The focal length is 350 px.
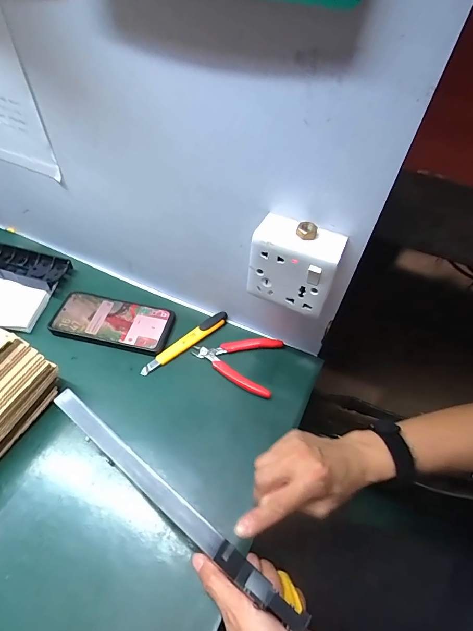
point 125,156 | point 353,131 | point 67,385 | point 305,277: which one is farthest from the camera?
point 67,385

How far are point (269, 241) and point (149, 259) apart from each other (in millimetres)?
231

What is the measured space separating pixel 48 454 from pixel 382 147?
1.487ft

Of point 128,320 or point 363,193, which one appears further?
point 128,320

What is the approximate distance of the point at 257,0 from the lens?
0.739 ft

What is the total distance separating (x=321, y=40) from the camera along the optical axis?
9.32 inches

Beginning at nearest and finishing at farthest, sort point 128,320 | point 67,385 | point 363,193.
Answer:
point 363,193, point 67,385, point 128,320

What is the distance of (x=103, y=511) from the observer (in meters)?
0.368

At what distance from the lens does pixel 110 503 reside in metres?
0.374

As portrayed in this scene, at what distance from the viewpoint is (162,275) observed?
0.520m

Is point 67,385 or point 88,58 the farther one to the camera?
point 67,385

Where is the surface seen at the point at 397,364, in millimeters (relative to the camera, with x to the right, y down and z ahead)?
(406, 124, 881)

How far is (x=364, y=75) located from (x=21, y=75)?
357 millimetres

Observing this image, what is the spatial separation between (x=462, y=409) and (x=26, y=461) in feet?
1.614

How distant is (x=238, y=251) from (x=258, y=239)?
0.085m

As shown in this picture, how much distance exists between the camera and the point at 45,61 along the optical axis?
0.347 meters

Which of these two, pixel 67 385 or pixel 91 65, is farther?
pixel 67 385

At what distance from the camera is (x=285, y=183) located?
339 mm

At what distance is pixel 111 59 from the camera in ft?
1.027

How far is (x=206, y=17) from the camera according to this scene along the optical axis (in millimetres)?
250

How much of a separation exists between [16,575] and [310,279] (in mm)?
395

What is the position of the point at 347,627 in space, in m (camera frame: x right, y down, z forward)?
(0.111, 0.313, 0.350)

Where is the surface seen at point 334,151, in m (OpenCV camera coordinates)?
(0.084, -0.140, 0.299)
